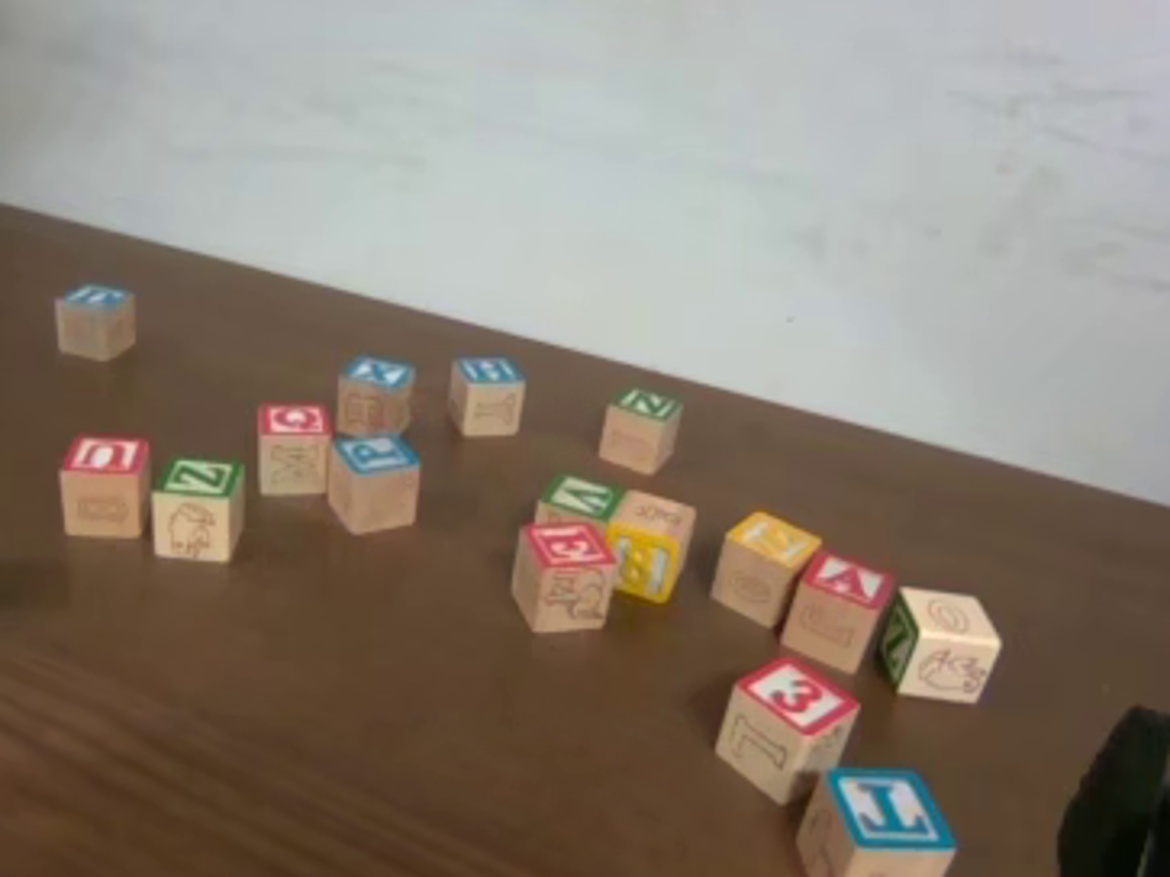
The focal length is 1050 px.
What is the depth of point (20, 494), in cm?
44.5
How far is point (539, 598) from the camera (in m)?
0.397
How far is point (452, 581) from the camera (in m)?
0.426
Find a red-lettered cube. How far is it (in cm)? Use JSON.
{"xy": [565, 565], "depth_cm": 39.2}
